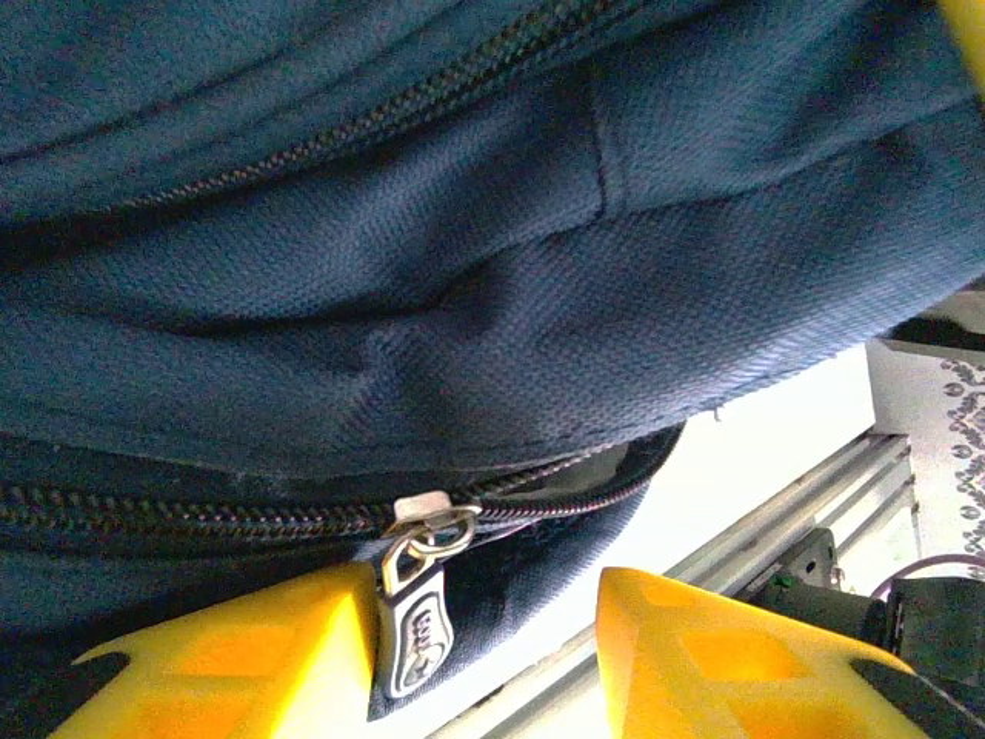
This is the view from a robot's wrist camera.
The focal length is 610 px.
Q: Going straight to the closed zip at <185, 516> from the slider at <428, 531>, does the wrist move toward the image's left or right side?
A: Left
Q: To bring the slider at <428, 531> horizontally closer to the closed zip at <185, 516>, is moving it rightward in the image the wrong way?
A: Yes
